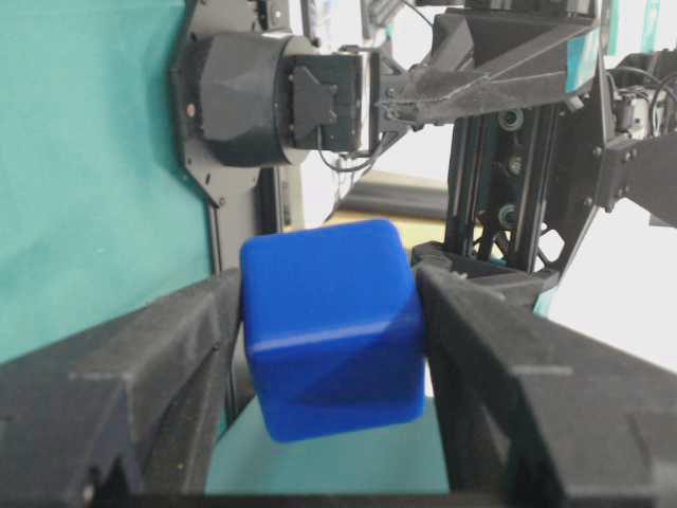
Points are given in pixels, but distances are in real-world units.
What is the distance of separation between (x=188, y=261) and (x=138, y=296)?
0.262 ft

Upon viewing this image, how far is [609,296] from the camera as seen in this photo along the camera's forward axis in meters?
3.020

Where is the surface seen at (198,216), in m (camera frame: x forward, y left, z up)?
(0.654, 0.128, 0.045)

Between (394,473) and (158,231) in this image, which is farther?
(394,473)

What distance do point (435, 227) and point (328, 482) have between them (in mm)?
1595

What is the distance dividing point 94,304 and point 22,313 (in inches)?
2.84

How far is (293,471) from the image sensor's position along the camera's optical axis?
0.716 metres

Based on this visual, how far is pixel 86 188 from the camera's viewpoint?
19.84 inches

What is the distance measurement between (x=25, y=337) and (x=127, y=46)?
0.231 metres

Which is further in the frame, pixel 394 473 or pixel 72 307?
pixel 394 473

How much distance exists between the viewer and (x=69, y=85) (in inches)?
18.70

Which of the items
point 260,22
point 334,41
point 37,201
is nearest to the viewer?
point 37,201

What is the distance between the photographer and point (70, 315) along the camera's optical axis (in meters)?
0.504

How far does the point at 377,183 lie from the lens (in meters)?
2.375

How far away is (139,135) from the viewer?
55.6 centimetres

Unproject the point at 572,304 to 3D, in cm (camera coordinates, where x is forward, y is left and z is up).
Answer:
(306.7, -106.6, -17.9)

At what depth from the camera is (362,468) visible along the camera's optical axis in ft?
2.382

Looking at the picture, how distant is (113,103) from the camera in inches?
20.52

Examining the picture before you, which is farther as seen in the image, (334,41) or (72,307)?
(334,41)

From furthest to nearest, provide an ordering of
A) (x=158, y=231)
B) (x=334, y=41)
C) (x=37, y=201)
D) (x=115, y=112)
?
(x=334, y=41) > (x=158, y=231) > (x=115, y=112) > (x=37, y=201)

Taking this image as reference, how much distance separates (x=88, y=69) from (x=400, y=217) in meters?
1.819

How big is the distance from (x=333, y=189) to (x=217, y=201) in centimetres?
49.5

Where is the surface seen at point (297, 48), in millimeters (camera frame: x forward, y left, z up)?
(618, 32, 194)
